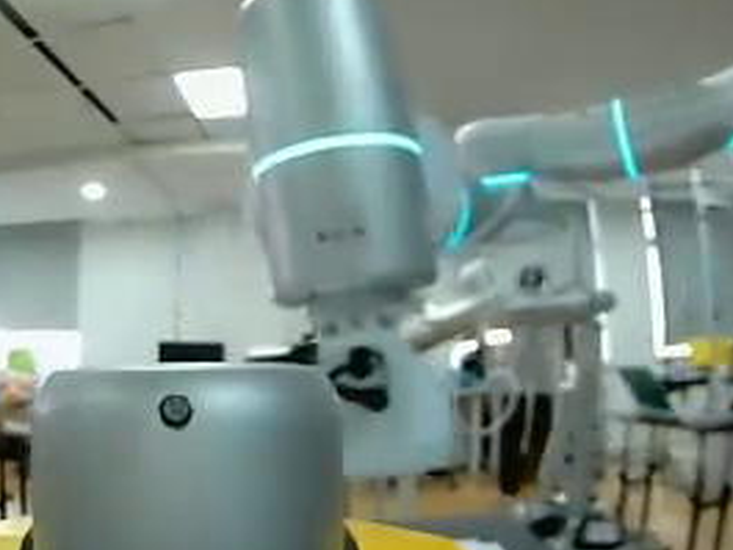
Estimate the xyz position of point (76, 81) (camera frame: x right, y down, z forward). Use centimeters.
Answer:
(-164.1, -115.9, 298.6)

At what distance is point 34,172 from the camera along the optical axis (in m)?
3.98

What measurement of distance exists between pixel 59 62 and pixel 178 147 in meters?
1.35

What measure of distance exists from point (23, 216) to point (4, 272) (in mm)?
639

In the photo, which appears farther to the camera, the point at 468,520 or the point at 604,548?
the point at 604,548

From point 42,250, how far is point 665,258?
6.23 metres

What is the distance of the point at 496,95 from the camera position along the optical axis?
3.70 metres

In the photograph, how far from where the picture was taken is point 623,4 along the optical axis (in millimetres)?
2640

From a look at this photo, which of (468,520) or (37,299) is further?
(37,299)

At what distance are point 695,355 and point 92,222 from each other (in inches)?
226.65

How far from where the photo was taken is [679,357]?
5.08m

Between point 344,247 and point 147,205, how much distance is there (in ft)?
17.35

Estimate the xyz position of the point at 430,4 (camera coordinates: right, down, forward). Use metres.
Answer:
(0.379, -1.315, 2.686)

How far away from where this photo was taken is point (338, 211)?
11.66 inches

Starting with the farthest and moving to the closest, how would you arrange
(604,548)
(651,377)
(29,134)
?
(29,134), (651,377), (604,548)

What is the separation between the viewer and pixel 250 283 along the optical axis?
212.31 inches

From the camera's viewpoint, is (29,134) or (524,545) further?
(29,134)

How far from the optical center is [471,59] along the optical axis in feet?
10.66

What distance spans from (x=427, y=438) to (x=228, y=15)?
276.8cm

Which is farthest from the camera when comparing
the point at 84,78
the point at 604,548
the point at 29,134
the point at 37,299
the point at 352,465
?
the point at 37,299

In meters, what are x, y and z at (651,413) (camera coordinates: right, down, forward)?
(1.235, 0.555, 2.225)

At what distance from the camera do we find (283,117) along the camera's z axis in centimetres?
30.6

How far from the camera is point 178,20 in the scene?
2.58 meters
